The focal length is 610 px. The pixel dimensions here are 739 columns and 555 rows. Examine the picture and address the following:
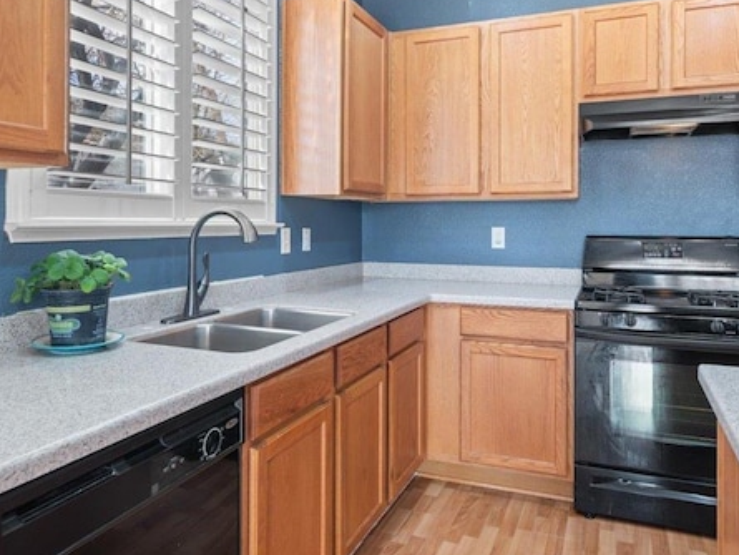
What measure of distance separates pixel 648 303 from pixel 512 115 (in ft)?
3.72

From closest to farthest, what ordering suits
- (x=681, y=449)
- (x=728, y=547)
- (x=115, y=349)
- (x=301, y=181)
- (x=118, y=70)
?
1. (x=728, y=547)
2. (x=115, y=349)
3. (x=118, y=70)
4. (x=681, y=449)
5. (x=301, y=181)

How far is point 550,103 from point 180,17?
169 cm

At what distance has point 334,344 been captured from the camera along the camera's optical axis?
1.86m

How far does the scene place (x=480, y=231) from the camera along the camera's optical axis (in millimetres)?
3381

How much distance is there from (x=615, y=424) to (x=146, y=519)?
1946 millimetres

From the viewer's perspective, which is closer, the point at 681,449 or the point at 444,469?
the point at 681,449

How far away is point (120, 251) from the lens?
194 cm

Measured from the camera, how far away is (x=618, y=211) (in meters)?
3.07

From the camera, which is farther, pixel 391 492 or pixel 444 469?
pixel 444 469

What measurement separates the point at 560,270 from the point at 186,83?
79.9 inches

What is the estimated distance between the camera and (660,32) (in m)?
2.68

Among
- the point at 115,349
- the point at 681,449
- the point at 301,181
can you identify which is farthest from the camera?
the point at 301,181

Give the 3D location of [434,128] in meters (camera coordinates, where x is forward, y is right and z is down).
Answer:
(3.15, 0.34, -0.76)

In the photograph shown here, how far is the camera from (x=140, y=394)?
117 centimetres

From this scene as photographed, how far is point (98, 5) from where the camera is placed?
71.8 inches

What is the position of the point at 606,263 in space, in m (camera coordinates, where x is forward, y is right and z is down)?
(3.02, 1.21, -0.07)

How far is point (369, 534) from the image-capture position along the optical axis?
237cm

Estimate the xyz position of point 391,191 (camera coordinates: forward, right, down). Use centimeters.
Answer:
(325, 12, -45)

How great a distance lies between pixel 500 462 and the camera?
107 inches

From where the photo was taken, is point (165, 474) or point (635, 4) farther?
point (635, 4)

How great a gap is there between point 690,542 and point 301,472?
1.65 meters

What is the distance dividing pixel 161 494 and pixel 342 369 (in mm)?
835
